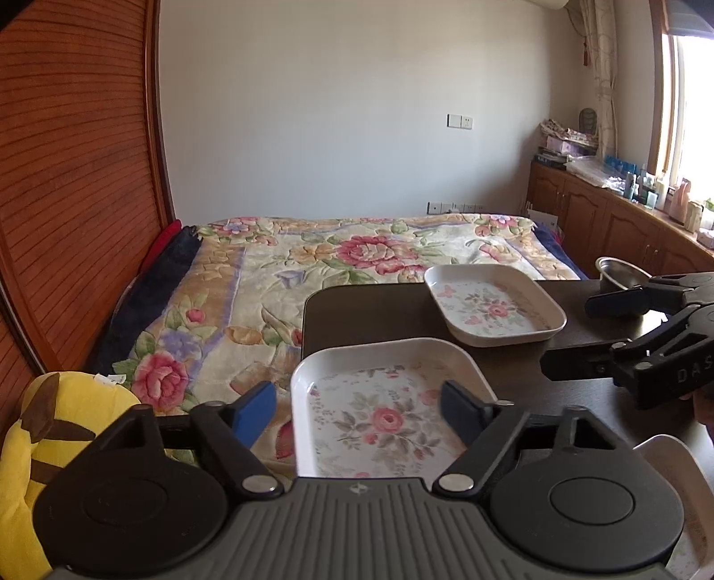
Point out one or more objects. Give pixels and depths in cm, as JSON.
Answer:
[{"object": "bed", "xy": [311, 267], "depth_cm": 99.5}, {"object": "counter", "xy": [357, 312], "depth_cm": 36.2}]

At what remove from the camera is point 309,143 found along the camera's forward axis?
1.773 meters

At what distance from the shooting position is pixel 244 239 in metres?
1.111

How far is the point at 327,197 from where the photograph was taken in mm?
1973

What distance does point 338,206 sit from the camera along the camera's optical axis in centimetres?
201.9

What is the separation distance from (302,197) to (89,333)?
5.262 ft

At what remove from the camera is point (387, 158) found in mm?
1887

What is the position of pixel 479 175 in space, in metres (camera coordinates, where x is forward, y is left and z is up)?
(2.002, -0.785, 0.905)

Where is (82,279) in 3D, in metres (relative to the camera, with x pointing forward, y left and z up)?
(0.536, 0.611, 0.069)

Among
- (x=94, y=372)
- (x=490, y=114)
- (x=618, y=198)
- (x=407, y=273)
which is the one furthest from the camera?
(x=490, y=114)

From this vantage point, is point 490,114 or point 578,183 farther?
point 490,114

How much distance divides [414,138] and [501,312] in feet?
5.959

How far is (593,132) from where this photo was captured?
164.3 centimetres

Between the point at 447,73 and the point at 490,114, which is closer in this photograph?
the point at 447,73

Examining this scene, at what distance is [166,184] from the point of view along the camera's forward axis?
91.9cm

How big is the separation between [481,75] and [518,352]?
2.100 metres

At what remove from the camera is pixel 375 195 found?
6.593ft

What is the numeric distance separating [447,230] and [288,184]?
1.095 meters
